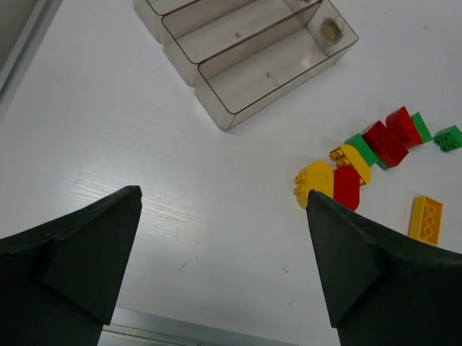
Please determine whether the red lego located at (392, 152) exceeds 200 millimetres in straight-line distance from the gripper's fingertips. Answer in JSON.
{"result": true}
Please indicate whether the gripper jaws are to the right or left of the yellow lego located at (315, 177) in the image. Answer in JSON.
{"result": "left"}
Would going 80 millimetres forward leave the gripper's fingertips short of the yellow lego located at (315, 177)? Answer in JSON.
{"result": true}
